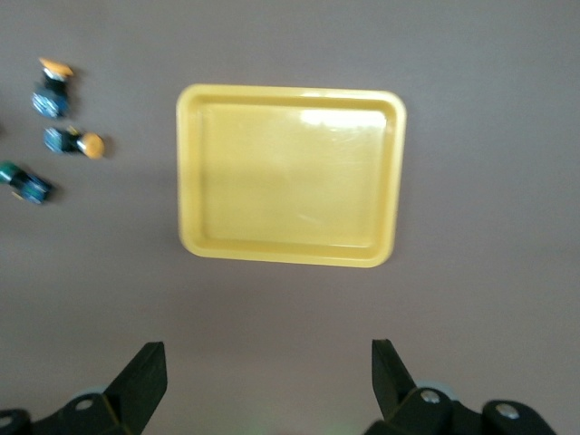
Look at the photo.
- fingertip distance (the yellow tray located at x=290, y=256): 0.39 m
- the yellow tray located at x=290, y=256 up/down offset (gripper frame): down by 0.04 m
